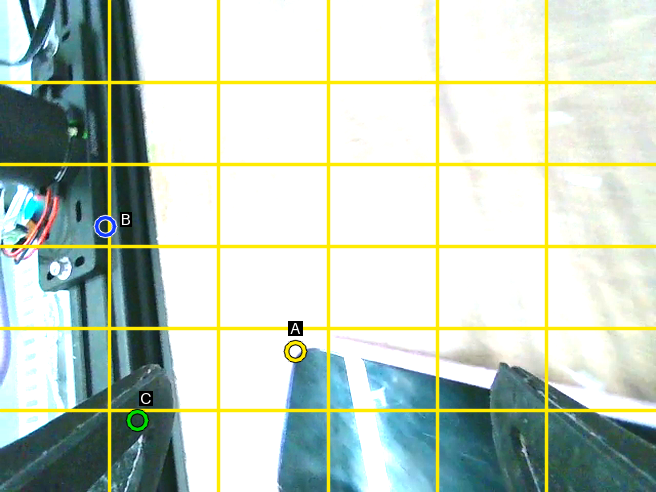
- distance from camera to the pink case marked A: 7.3 inches
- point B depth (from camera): 10.2 inches
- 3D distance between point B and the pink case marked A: 6.4 inches
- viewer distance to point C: 3.0 inches
